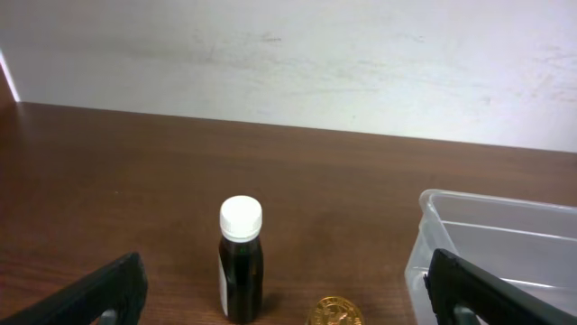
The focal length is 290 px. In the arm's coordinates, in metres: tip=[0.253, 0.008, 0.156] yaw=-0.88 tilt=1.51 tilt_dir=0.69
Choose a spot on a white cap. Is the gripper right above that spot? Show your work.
White cap: at (241, 218)
Spot straight below the gripper: below the image
Gap right in the image ≈ -0.026 m
Gap up in the image ≈ 0.091 m
Image right, in the arm's axes = (cos(yaw), sin(yaw)) = (cos(-0.88), sin(-0.88)) = (0.637, -0.771)
Image up, in the arm's axes = (-sin(yaw), cos(yaw)) = (0.771, 0.637)
Move = gap right × image right + gap up × image up = -0.026 × (0.637, -0.771) + 0.091 × (0.771, 0.637) = (0.054, 0.078) m
New position = tip + move = (0.253, 0.008) + (0.054, 0.078) = (0.307, 0.086) m
Distance to move = √(0.054² + 0.078²) = 0.095 m
Lined up (within 0.02 m)? 0.095 ≥ 0.02, so no
